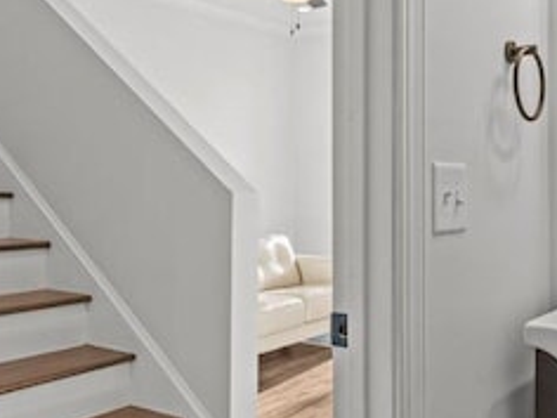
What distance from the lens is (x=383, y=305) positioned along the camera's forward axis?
1248mm

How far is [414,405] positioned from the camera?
125 cm

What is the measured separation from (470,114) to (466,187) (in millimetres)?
157

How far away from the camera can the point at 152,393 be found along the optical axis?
9.35ft

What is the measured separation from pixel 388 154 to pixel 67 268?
220cm

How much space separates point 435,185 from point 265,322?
3.40 meters

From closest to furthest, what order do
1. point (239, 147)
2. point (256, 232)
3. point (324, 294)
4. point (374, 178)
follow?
point (374, 178) → point (256, 232) → point (324, 294) → point (239, 147)

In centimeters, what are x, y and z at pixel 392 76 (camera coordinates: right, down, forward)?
(20, -23, 123)

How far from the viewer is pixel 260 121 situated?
6885 millimetres

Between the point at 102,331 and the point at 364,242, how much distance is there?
1971 millimetres

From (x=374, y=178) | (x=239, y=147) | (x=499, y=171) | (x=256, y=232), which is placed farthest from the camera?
(x=239, y=147)

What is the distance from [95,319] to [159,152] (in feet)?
2.38

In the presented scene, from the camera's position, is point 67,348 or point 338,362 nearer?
point 338,362

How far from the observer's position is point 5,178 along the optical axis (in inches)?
137

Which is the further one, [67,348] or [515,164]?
[67,348]

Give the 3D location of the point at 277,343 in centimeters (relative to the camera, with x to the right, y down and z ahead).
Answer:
(3, 86, 474)

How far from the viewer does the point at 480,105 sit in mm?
1455

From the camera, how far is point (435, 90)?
130 centimetres

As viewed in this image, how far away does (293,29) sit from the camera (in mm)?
6369

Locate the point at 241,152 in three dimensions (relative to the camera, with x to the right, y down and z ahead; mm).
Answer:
(-276, -525, 6735)

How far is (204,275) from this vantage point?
268cm

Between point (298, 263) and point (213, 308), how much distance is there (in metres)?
3.09

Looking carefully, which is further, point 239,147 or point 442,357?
point 239,147
